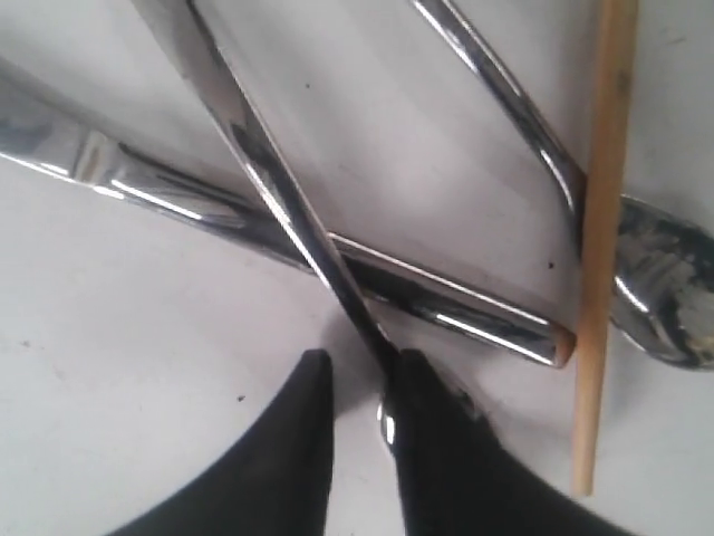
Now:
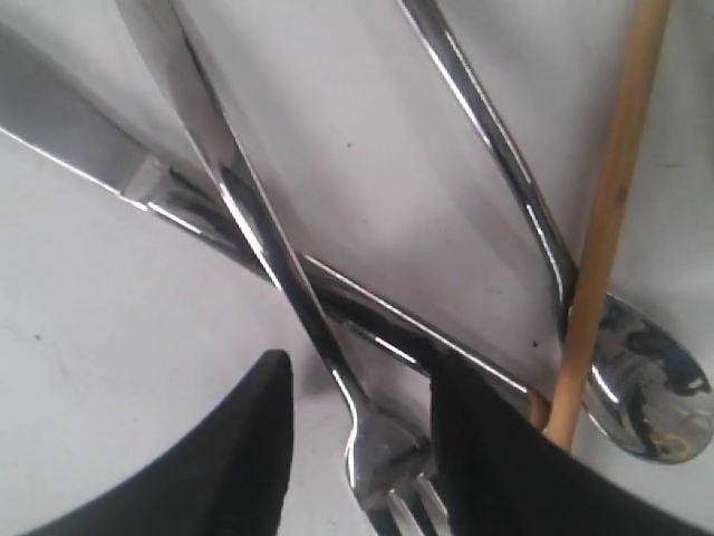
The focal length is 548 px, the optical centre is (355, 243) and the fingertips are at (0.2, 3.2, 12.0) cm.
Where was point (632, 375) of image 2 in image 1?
[661, 280]
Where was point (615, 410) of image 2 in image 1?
[646, 320]
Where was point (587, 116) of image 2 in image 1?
out of view
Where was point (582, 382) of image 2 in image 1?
[607, 297]
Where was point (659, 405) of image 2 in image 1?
[697, 308]
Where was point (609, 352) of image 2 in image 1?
[632, 259]
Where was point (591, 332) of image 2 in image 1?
[609, 241]
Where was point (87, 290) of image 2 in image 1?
[67, 290]
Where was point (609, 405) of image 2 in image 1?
[639, 316]
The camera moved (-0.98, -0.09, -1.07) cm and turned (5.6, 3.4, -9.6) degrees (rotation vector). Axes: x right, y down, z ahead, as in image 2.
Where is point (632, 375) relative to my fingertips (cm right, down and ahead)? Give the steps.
Match in image 1: (661, 280)
Lens distortion: small
Corrected for the turn = (661, 280) rotated by (-5.6, -3.4, 9.6) degrees = (610, 380)
Parallax in x = 610 - 632 = -22 px
Pixels from centre = 610 - 355 = 255 px
Depth = (focal length * move right - pixels from centre * move ahead) / parallax = (548 * (-0.98) - 255 * (-1.07)) / (-22) = (-537.04 - (-272.85)) / (-22) = -264.19 / (-22) = 12.0 cm
Right of the camera = (x - centre x) * depth / focal length = (632 - 355) * 12.0 / 548 = 6.1 cm
Down from the camera = (y - centre y) * depth / focal length = (375 - 243) * 12.0 / 548 = 2.9 cm
From the fingertips = (right, down, depth) - fingertips = (6.1, 2.9, 12.0) - (0.2, 3.2, 12.0) = (5.9, -0.3, 0.0) cm
Would the fingertips close on that exact spot? no
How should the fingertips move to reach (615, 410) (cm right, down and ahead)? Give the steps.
Match in image 1: (646, 320)
Lens distortion: small
Corrected for the turn = (646, 320) rotated by (-5.6, -3.4, 9.6) degrees = (591, 417)
Parallax in x = 591 - 615 = -24 px
Pixels from centre = 591 - 355 = 236 px
Depth = (focal length * move right - pixels from centre * move ahead) / parallax = (548 * (-0.98) - 236 * (-1.07)) / (-24) = (-537.04 - (-252.52)) / (-24) = -284.52 / (-24) = 11.9 cm
Right of the camera = (x - centre x) * depth / focal length = (615 - 355) * 11.9 / 548 = 5.6 cm
Down from the camera = (y - centre y) * depth / focal length = (410 - 243) * 11.9 / 548 = 3.6 cm
From the fingertips = (right, down, depth) - fingertips = (5.6, 3.6, 11.9) - (0.2, 3.2, 12.0) = (5.4, 0.4, -0.1) cm
Would the fingertips close on that exact spot? no
